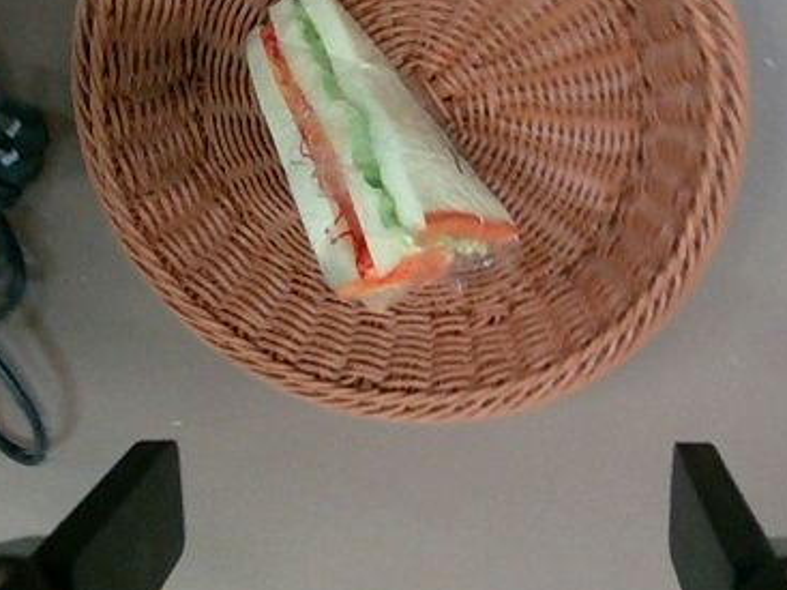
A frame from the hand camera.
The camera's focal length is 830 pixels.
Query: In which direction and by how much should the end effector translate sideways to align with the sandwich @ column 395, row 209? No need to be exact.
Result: 23 mm left
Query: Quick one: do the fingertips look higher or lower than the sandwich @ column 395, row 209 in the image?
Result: lower
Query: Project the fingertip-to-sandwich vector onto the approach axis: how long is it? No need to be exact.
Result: 146 mm
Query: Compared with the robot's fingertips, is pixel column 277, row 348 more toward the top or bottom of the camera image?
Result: top
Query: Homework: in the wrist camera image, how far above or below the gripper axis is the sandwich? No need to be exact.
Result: 20 mm up
